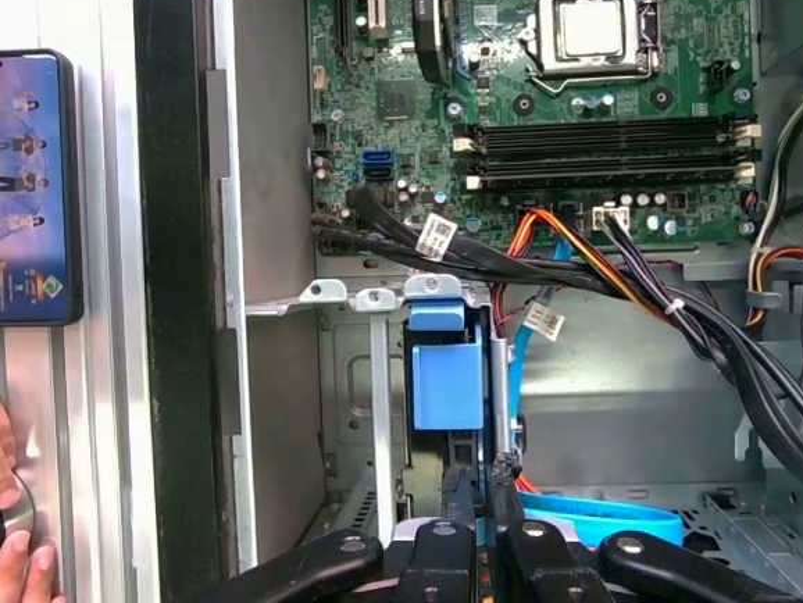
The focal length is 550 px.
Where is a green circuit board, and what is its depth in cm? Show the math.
Location: (375, 102)
Edges: (313, 91), (752, 91)
Apparent size = 752 − 313 = 439 px
Real size ≈ 24.2 cm
Depth = focal length × real size / apparent size = 550 × 24.2 / 439 = 30.3 cm
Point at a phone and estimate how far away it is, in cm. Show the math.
Location: (42, 279)
Edges: (41, 50), (41, 324)
Apparent size = 324 − 50 = 274 px
Real size ≈ 16.5 cm
Depth = focal length × real size / apparent size = 550 × 16.5 / 274 = 33.1 cm
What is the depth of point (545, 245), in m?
0.304
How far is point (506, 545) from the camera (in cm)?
11.0
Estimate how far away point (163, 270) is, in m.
0.155
